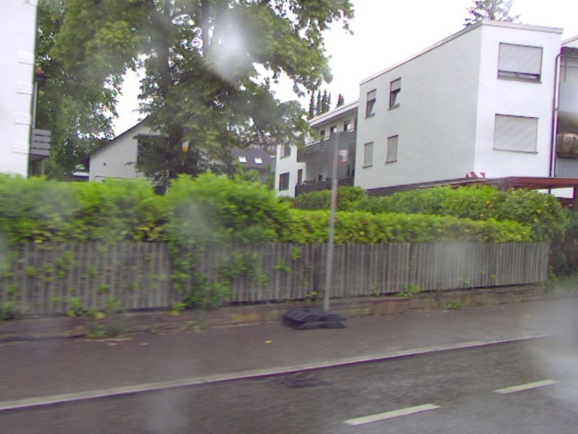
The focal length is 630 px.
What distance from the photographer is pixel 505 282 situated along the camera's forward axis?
13244 mm

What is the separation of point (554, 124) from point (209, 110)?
53.5ft

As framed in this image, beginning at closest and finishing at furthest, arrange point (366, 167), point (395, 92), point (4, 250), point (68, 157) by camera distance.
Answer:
point (4, 250)
point (395, 92)
point (366, 167)
point (68, 157)

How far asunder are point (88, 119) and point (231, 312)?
63.5m

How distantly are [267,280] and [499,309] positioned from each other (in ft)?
15.1

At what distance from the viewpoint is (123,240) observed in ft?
24.9

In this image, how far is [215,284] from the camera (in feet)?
27.9

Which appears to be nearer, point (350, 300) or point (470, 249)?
point (350, 300)

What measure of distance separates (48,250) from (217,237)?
2.37 metres

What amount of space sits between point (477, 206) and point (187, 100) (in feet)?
39.6

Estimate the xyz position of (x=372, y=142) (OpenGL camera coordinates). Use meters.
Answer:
(4.29, 3.88, -35.70)

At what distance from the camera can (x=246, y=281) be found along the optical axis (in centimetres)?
892

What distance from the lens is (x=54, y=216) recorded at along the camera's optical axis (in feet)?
23.2

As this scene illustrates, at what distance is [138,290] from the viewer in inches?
306

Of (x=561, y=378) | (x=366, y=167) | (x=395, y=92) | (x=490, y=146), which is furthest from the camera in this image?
(x=366, y=167)

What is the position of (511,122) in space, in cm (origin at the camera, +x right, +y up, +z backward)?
(885, 367, -2795)

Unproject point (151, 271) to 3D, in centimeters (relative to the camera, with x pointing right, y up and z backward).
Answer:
(-174, -67, -788)

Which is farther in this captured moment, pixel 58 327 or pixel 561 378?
pixel 561 378

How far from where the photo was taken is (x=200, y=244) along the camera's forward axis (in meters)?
8.37

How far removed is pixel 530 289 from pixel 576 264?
3187mm

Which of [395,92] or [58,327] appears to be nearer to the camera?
[58,327]

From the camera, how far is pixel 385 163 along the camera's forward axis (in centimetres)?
3420

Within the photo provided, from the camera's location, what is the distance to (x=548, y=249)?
15.0 meters
